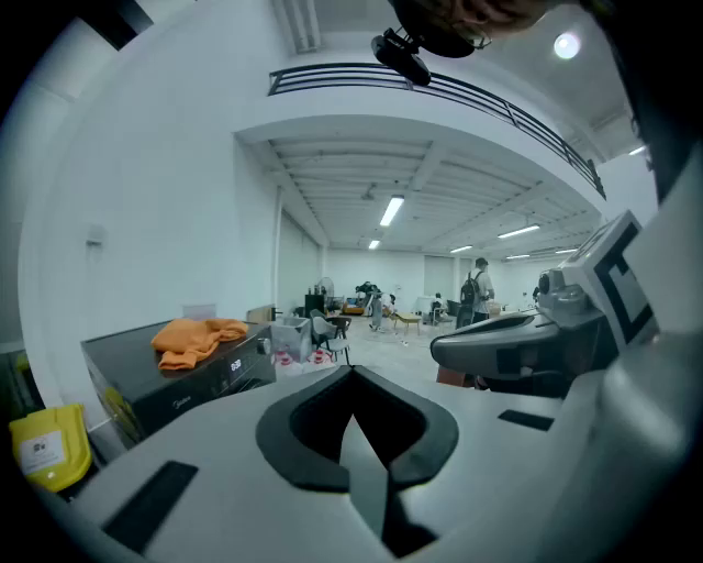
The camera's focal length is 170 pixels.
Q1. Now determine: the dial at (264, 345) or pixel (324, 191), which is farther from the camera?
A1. pixel (324, 191)

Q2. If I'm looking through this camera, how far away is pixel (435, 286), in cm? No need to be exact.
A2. 464

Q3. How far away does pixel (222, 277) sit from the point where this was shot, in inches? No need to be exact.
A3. 48

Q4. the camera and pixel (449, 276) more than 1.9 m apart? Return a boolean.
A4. True

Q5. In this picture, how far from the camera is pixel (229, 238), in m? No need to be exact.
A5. 1.27

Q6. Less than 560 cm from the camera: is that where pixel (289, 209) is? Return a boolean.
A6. True

